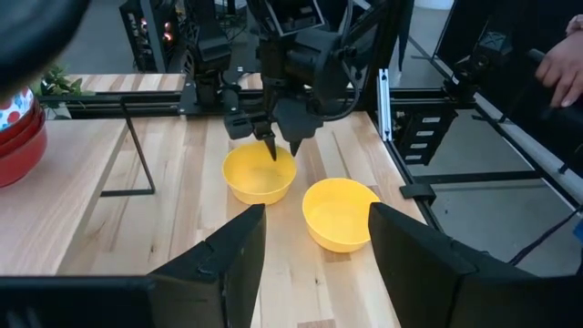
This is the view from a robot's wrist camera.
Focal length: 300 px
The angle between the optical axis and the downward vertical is 46 degrees.
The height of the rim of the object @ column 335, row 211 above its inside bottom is 4.1cm.
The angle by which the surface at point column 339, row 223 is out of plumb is 89 degrees.
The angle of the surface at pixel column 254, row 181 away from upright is 86 degrees.
